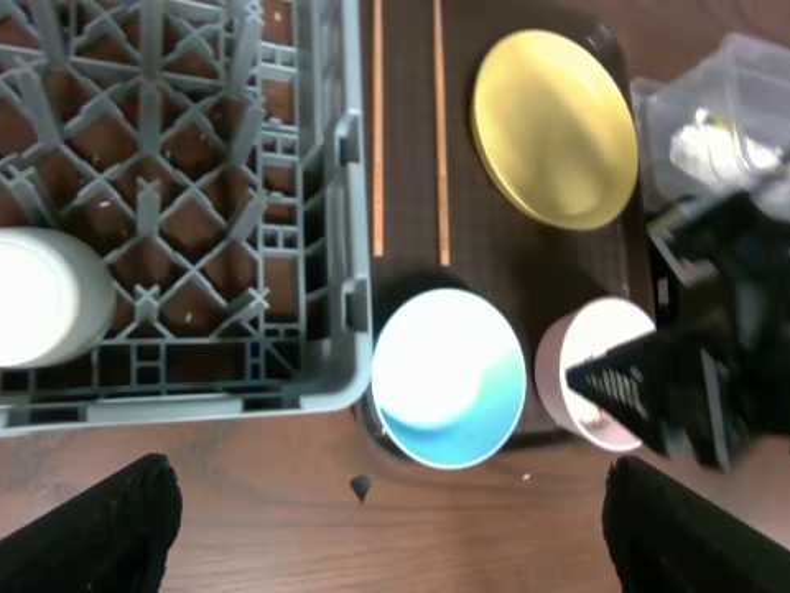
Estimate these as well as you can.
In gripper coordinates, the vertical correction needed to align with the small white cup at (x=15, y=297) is 1.0 inches down.
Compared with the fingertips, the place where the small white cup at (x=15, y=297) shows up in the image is higher.
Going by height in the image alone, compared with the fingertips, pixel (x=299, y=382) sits higher.
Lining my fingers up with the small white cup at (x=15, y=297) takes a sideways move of 6.0 inches to the left.
